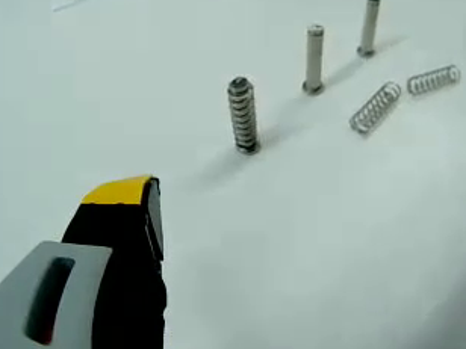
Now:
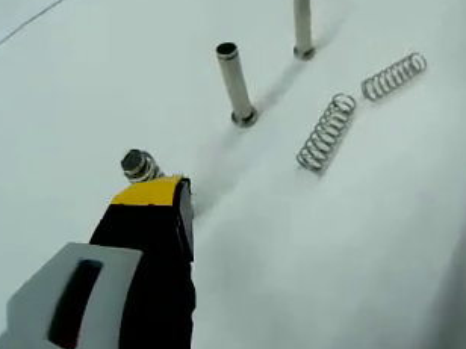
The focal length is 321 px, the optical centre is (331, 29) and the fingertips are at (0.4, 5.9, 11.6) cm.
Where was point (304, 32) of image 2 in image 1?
[369, 36]
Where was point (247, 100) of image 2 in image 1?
[319, 74]
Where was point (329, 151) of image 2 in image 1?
[375, 121]
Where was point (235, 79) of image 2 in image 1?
[316, 54]
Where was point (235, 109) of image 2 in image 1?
[307, 79]
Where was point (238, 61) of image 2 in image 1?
[322, 41]
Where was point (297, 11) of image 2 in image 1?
[367, 17]
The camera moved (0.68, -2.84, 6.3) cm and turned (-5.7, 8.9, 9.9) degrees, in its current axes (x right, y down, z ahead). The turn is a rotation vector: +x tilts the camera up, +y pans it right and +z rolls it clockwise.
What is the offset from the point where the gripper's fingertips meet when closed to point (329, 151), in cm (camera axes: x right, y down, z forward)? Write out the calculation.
Same point in image 1: (375, 121)
Lens distortion: small
Corrected for the turn = (375, 121) rotated by (5.7, -8.9, -9.9) degrees = (337, 82)
Parallax in y = 82 − 151 = -69 px
Pixels from centre = 82 − 29 = 53 px
Depth = (focal length × move down − pixels from centre × move ahead) ÷ parallax = (321 × (-2.84) − 53 × 6.3) ÷ (-69) = (-911.64 − 333.9) ÷ (-69) = -1245.54 ÷ (-69) = 18.1 cm
Right of the camera ≈ -0.1 cm
Down from the camera ≈ 7.3 cm
From the fingertips = (right, down, depth) − fingertips = (-0.1, 7.3, 18.1) − (0.4, 5.9, 11.6) = (-0.5, 1.4, 6.5) cm
If I closed now, would that point be between the fingertips? no
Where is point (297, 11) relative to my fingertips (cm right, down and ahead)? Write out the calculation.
Same point in image 1: (367, 17)
Lens distortion: small
Corrected for the turn = (367, 17) rotated by (5.7, -8.9, -9.9) degrees = (312, -17)
Parallax in y = -17 − 11 = -28 px
Pixels from centre = -17 − 29 = -46 px
Depth = (focal length × move down − pixels from centre × move ahead) ÷ parallax = (321 × (-2.84) − (-46) × 6.3) ÷ (-28) = (-911.64 − (-289.8)) ÷ (-28) = -621.84 ÷ (-28) = 22.2 cm
Right of the camera = (x − centre x) × depth ÷ focal length = (297 − 331) × 22.2 ÷ 321 = -2.4 cm
Down from the camera = (y − centre y) × depth ÷ focal length = (11 − 29) × 22.2 ÷ 321 = -1.2 cm
From the fingertips = (right, down, depth) − fingertips = (-2.4, -1.2, 22.2) − (0.4, 5.9, 11.6) = (-2.8, -7.1, 10.6) cm
If I closed now, would that point be between the fingertips? no
